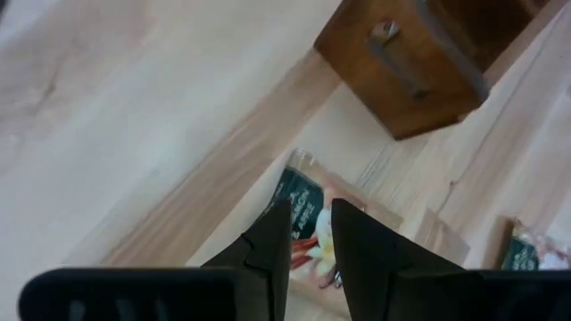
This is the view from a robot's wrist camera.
Along the line the hand is pointing, how far ahead of the fingertips does the box at (302, 198) lie (centimetres)?

4.2 centimetres

